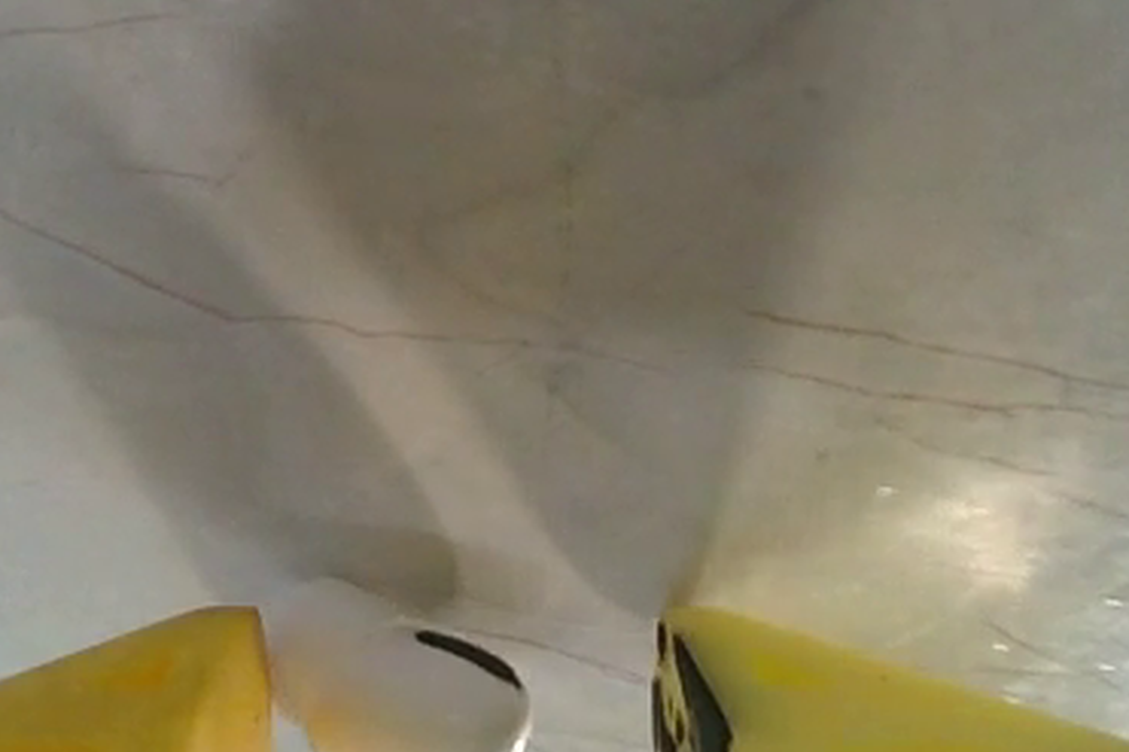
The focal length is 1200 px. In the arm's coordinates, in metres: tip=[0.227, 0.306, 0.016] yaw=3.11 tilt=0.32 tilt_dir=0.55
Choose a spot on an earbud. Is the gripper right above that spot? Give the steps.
Earbud: at (400, 729)
Going straight down, the gripper lands at: (458, 671)
Gap right in the image ≈ -0.003 m
Gap up in the image ≈ -0.001 m
Image right, in the arm's axes = (cos(yaw), sin(yaw)) = (cos(3.11), sin(3.11)) = (-1.000, 0.032)
Image up, in the arm's axes = (-sin(yaw), cos(yaw)) = (-0.032, -1.000)
Move = gap right × image right + gap up × image up = -0.003 × (-1.000, 0.032) + (-0.001) × (-0.032, -1.000) = (0.003, 0.001) m
Target = tip + move = (0.227, 0.306) + (0.003, 0.001) = (0.230, 0.307) m
Length of the move = √(0.003² + 0.001²) = 0.003 m
Lined up (within 0.02 m)? 0.003 < 0.02, so yes
